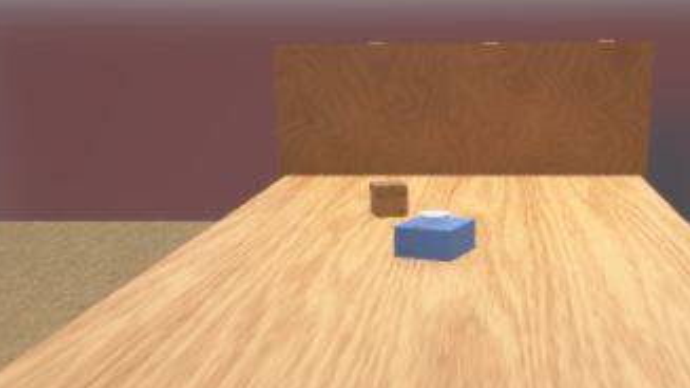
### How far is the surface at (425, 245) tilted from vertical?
approximately 0°

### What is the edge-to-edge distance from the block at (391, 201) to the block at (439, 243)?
approximately 14.5 cm

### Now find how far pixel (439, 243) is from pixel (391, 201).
approximately 22.2 cm

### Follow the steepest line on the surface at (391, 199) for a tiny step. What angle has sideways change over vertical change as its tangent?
approximately 0°

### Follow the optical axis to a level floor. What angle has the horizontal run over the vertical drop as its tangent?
approximately 81°

